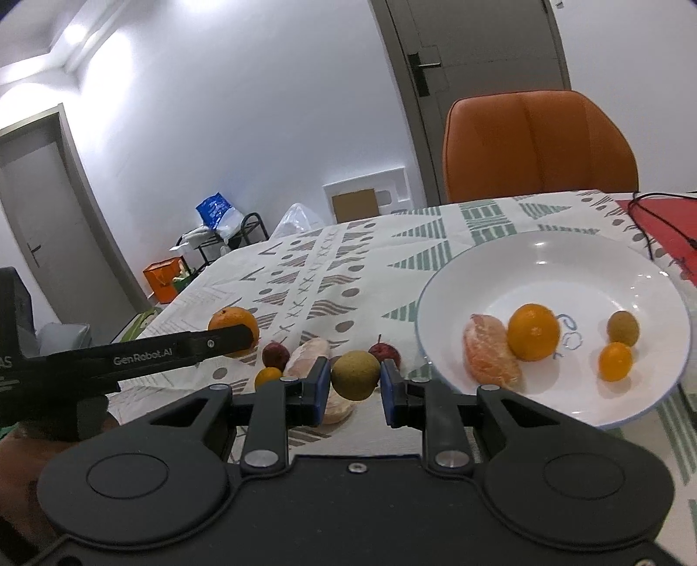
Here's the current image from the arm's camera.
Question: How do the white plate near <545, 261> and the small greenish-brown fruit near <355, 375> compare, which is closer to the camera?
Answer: the small greenish-brown fruit

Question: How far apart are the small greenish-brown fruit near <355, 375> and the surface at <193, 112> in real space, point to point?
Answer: 212.1 centimeters

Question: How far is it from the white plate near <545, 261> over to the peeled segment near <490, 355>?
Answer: 12.5 centimeters

